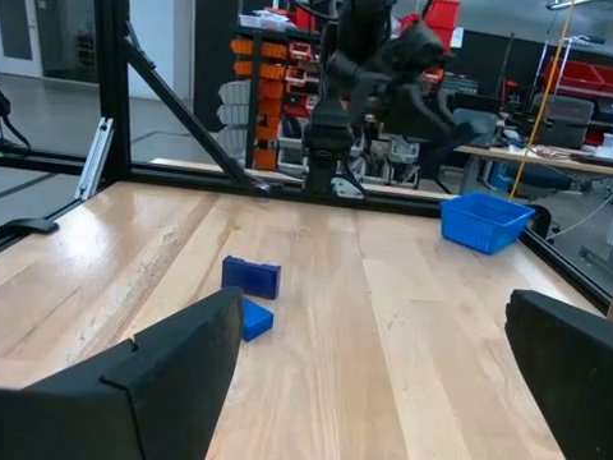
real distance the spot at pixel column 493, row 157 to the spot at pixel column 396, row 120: 177.2 centimeters.
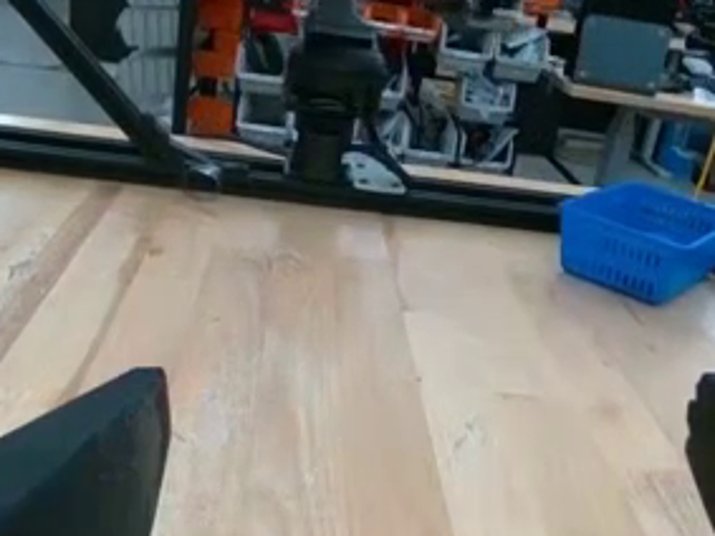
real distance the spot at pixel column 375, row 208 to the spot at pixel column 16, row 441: 69.2 centimeters.
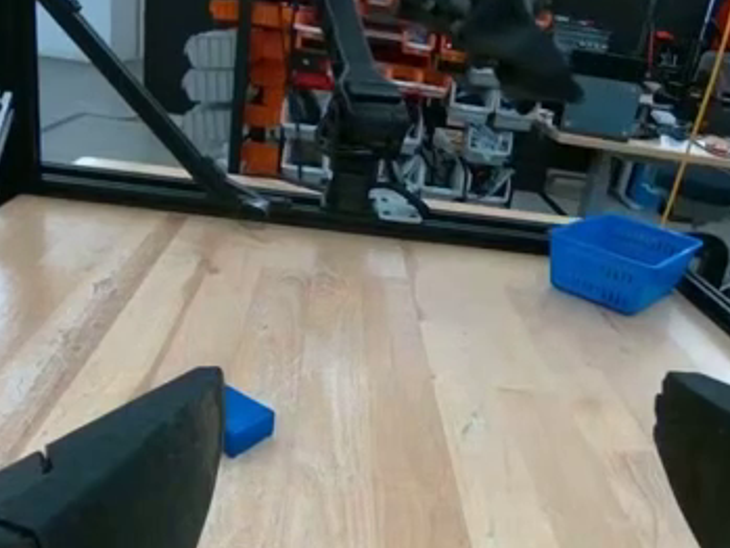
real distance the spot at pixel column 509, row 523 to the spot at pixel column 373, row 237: 43.9 centimeters.
